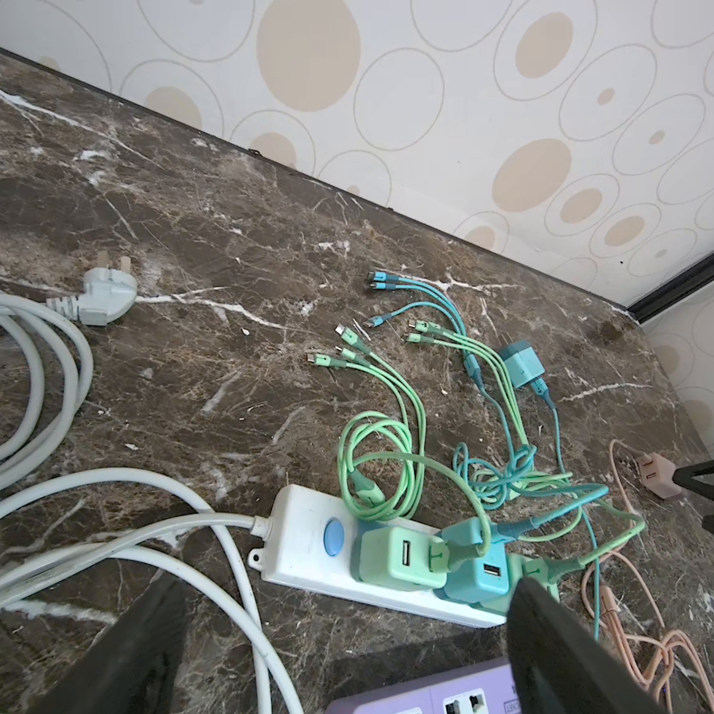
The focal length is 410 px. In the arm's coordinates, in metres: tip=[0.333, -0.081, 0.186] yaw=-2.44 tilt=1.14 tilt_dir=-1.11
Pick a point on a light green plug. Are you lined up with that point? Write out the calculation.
Light green plug: pixel (401, 556)
Where the gripper would land if it went straight down: (189, 650)
Offset right in the image ~ 0.091 m
Offset up in the image ~ 0.038 m
Image right, in the arm's axes = (cos(yaw), sin(yaw)) = (cos(-2.44), sin(-2.44)) = (-0.764, -0.645)
Image up, in the arm's axes = (-sin(yaw), cos(yaw)) = (0.645, -0.764)
Move = offset right * image right + offset up * image up = 0.091 * (-0.764, -0.645) + 0.038 * (0.645, -0.764) = (-0.045, -0.088) m
Goal = tip + move = (0.333, -0.081) + (-0.045, -0.088) = (0.288, -0.169) m
Distance to move = sqrt((-0.045)**2 + (-0.088)**2) = 0.099 m
Lined up (within 0.02 m)? 0.099 >= 0.02, so no
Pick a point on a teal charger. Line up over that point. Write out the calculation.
Teal charger: pixel (479, 581)
Where the gripper would land if it went straight down: (189, 650)
Offset right in the image ~ 0.146 m
Offset up in the image ~ 0.030 m
Image right, in the arm's axes = (cos(yaw), sin(yaw)) = (cos(-2.44), sin(-2.44)) = (-0.764, -0.645)
Image up, in the arm's axes = (-sin(yaw), cos(yaw)) = (0.645, -0.764)
Move = offset right * image right + offset up * image up = 0.146 * (-0.764, -0.645) + 0.030 * (0.645, -0.764) = (-0.092, -0.117) m
Goal = tip + move = (0.333, -0.081) + (-0.092, -0.117) = (0.241, -0.198) m
Distance to move = sqrt((-0.092)**2 + (-0.117)**2) = 0.149 m
Lined up to begin with (within 0.02 m)? 0.149 >= 0.02, so no
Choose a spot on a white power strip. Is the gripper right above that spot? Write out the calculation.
White power strip: pixel (294, 561)
Where the gripper would land if it went straight down: (189, 650)
Offset right in the image ~ 0.047 m
Offset up in the image ~ 0.040 m
Image right, in the arm's axes = (cos(yaw), sin(yaw)) = (cos(-2.44), sin(-2.44)) = (-0.764, -0.645)
Image up, in the arm's axes = (-sin(yaw), cos(yaw)) = (0.645, -0.764)
Move = offset right * image right + offset up * image up = 0.047 * (-0.764, -0.645) + 0.040 * (0.645, -0.764) = (-0.010, -0.061) m
Goal = tip + move = (0.333, -0.081) + (-0.010, -0.061) = (0.323, -0.142) m
Distance to move = sqrt((-0.010)**2 + (-0.061)**2) = 0.062 m
Lined up (within 0.02 m)? 0.062 >= 0.02, so no
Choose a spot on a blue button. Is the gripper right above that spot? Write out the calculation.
Blue button: pixel (335, 533)
Where the gripper would land if it went straight down: (189, 650)
Offset right in the image ~ 0.072 m
Offset up in the image ~ 0.057 m
Image right, in the arm's axes = (cos(yaw), sin(yaw)) = (cos(-2.44), sin(-2.44)) = (-0.764, -0.645)
Image up, in the arm's axes = (-sin(yaw), cos(yaw)) = (0.645, -0.764)
Move = offset right * image right + offset up * image up = 0.072 * (-0.764, -0.645) + 0.057 * (0.645, -0.764) = (-0.018, -0.090) m
Goal = tip + move = (0.333, -0.081) + (-0.018, -0.090) = (0.315, -0.171) m
Distance to move = sqrt((-0.018)**2 + (-0.090)**2) = 0.092 m
Lined up (within 0.02 m)? 0.092 >= 0.02, so no
